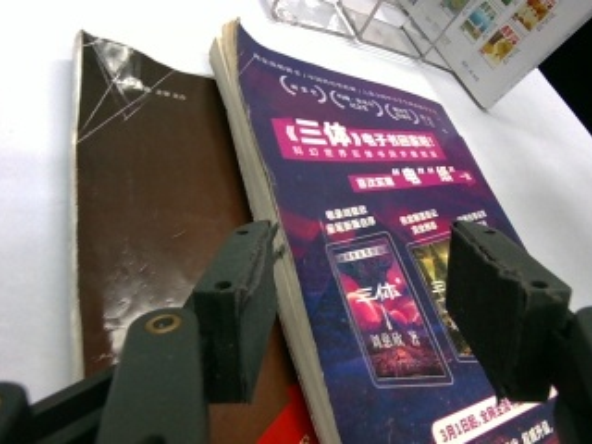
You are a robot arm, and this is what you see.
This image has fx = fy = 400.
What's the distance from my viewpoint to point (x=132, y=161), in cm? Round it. around 17 centimeters
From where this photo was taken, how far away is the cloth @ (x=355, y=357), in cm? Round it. I can't spot any cloth.
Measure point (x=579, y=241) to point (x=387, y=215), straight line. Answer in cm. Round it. around 24 centimeters
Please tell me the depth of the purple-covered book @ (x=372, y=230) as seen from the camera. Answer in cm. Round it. around 18 centimeters
